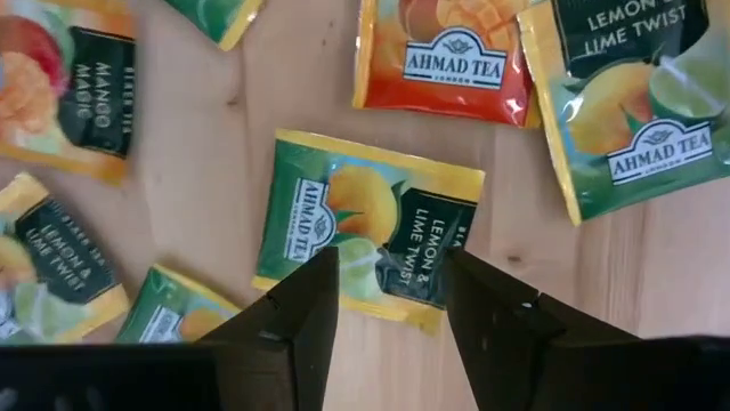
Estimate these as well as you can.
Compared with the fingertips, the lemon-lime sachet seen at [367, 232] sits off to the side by 0.009 meters left.
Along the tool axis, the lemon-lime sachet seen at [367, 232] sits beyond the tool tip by 0.032 meters.
